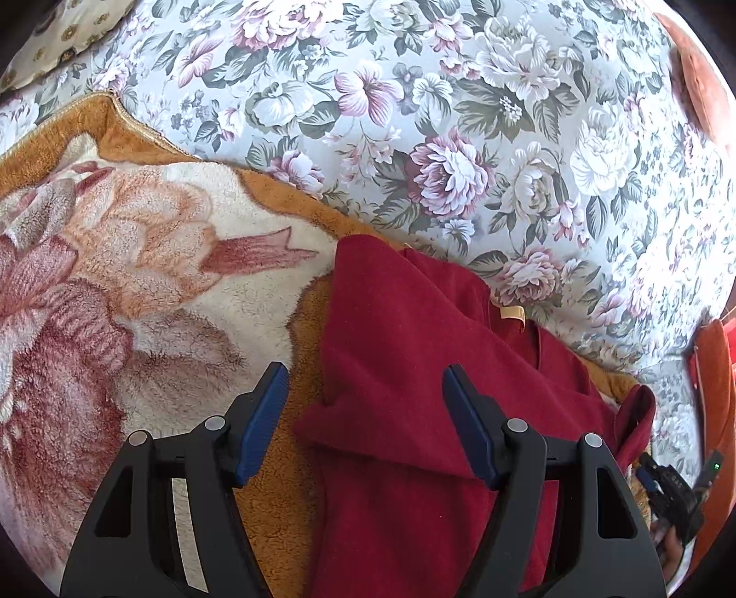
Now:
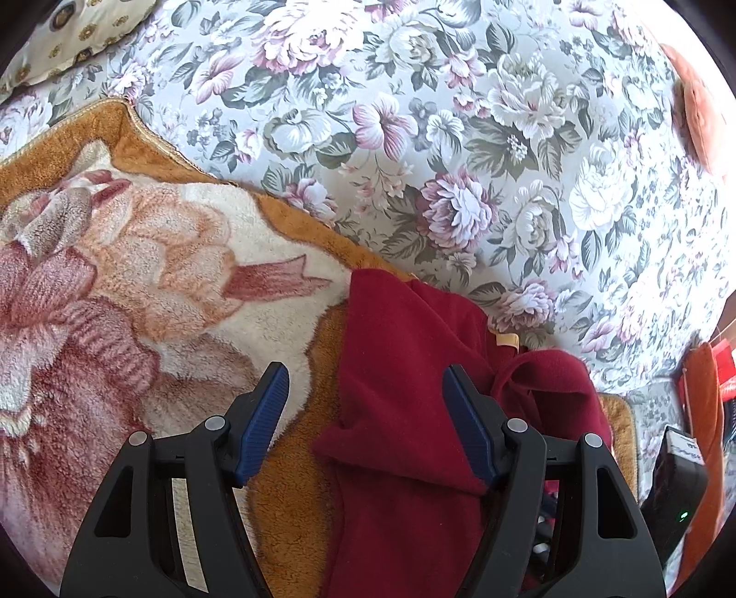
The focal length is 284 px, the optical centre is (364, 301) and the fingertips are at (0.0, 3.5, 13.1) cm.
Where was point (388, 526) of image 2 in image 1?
[378, 518]
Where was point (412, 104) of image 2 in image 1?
[396, 69]
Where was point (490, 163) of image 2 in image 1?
[483, 124]
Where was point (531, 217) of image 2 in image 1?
[531, 181]
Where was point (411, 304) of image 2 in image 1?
[406, 276]
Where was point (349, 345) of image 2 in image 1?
[335, 317]
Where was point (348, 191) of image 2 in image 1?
[334, 160]
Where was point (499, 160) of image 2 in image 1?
[492, 121]
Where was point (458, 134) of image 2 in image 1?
[446, 96]
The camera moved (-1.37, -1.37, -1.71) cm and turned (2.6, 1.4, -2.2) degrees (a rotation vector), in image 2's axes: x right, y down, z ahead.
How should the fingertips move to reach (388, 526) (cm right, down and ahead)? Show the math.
Match in image 1: (378, 518)
Lens distortion: too large to triangulate
Depth by eye: about 12.5 cm
Right of the camera: about 1.4 cm
Down from the camera: about 13.0 cm
From the fingertips = (right, down, depth) - fingertips = (1.4, 13.0, 12.5) - (0.0, 3.5, 13.1) = (1.4, 9.5, -0.6) cm
Between the fingers? no
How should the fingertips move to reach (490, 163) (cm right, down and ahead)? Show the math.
Match in image 1: (483, 124)
Lens distortion: too large to triangulate
Depth by eye: about 24.1 cm
Right of the camera: about 12.7 cm
Down from the camera: about -13.9 cm
From the fingertips = (right, down, depth) - fingertips = (12.7, -13.9, 24.1) - (0.0, 3.5, 13.1) = (12.7, -17.4, 11.0) cm
Between the fingers? no
